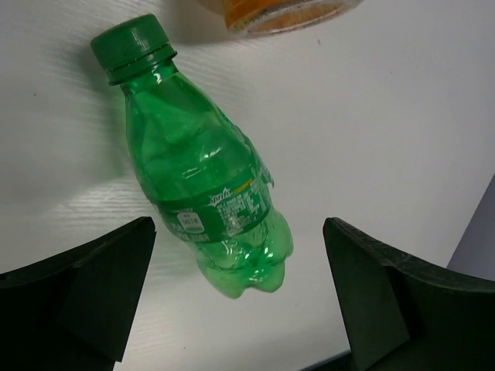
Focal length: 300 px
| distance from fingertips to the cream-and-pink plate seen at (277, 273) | cream-and-pink plate not found |
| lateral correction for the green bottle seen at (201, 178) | left |
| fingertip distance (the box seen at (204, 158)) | not in this picture |
